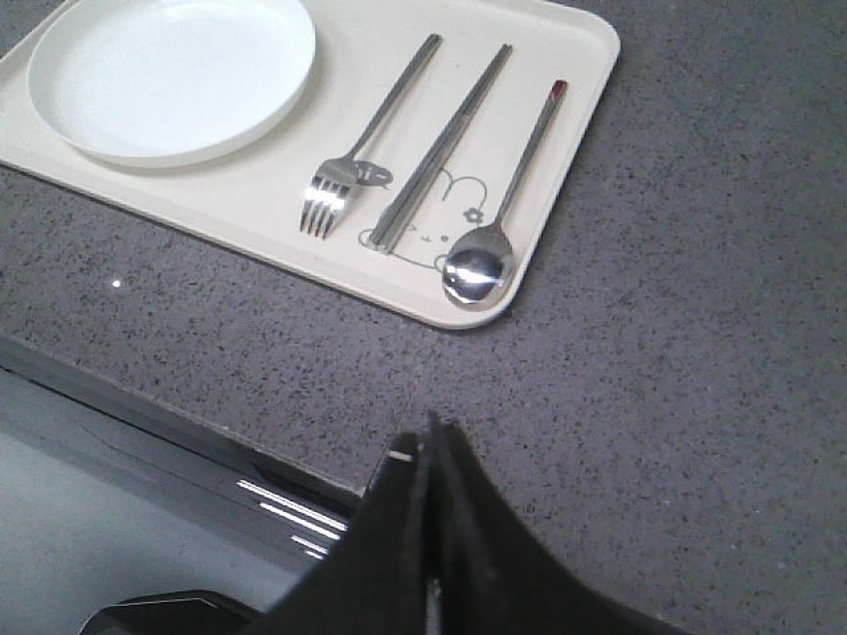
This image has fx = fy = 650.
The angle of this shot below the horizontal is 60 deg.
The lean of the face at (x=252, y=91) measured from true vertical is 89 deg.
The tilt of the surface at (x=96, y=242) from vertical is 90 deg.
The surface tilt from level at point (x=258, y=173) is 2 deg.
